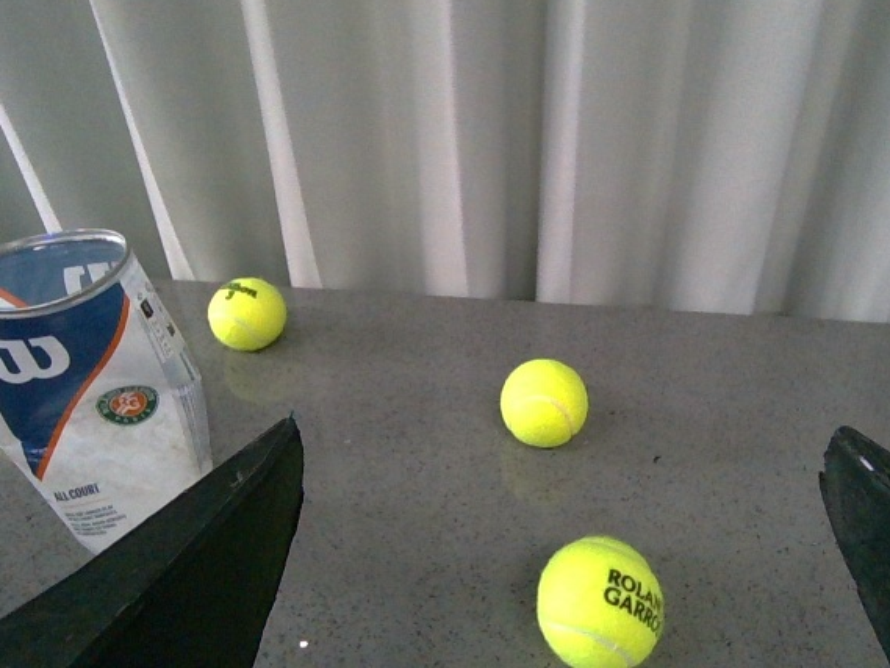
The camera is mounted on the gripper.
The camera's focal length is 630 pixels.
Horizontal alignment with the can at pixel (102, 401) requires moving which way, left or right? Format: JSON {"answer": "left"}
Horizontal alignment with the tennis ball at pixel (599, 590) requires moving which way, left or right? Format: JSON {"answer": "right"}
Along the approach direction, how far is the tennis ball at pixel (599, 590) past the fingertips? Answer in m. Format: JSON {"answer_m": 0.119}
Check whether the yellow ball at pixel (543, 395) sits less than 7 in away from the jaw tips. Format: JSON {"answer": false}
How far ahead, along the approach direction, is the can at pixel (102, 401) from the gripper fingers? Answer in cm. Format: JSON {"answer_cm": 15.9}
